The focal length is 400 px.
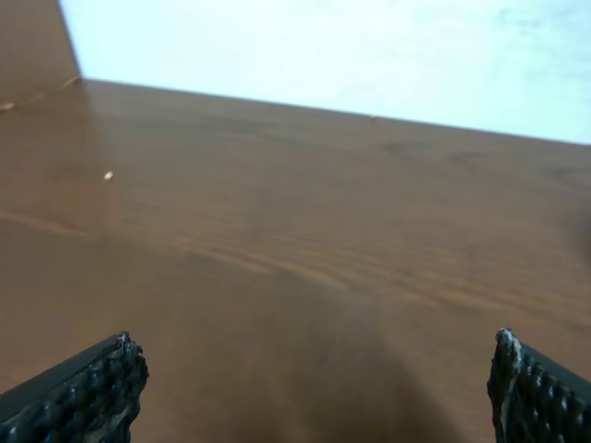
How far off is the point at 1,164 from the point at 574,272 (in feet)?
1.89

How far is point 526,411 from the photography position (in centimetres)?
7.9

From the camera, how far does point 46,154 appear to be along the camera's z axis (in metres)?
0.47

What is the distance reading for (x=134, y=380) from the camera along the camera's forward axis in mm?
94

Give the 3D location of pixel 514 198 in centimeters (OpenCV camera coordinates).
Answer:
(23.0, -2.4, 40.5)

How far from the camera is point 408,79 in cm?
53.8

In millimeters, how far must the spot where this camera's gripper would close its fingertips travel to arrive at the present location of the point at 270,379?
163

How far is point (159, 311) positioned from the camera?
0.29 metres

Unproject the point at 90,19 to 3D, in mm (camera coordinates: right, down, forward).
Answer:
(-307, -305, 619)

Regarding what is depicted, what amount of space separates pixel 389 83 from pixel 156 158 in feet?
1.06

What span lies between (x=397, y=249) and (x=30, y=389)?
0.989 feet

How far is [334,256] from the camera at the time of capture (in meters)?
0.33

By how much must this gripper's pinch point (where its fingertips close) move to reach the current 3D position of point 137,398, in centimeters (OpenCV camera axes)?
(-4.3, 0.8, 0.2)

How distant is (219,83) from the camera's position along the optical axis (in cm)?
62.0

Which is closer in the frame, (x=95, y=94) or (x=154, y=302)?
(x=154, y=302)

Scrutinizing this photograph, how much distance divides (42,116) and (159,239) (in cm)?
34.2

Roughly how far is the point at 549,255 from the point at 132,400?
356 mm

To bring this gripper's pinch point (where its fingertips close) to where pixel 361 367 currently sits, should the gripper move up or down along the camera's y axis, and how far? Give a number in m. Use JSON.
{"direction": "down", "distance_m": 0.058}

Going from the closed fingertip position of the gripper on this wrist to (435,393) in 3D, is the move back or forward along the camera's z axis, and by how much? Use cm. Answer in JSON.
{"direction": "forward", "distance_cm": 14.0}

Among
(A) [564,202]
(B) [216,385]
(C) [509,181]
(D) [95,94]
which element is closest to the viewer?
(B) [216,385]

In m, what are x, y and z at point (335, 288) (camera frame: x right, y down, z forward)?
(0.031, 0.051, 0.304)

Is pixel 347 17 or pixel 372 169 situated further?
pixel 347 17

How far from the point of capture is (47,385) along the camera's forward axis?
71 mm

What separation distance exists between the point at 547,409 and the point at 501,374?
0.061ft

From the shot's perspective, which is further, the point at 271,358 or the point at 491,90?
the point at 491,90

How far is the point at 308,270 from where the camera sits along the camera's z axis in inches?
12.57

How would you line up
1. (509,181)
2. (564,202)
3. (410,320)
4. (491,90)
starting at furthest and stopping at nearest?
(491,90)
(509,181)
(564,202)
(410,320)
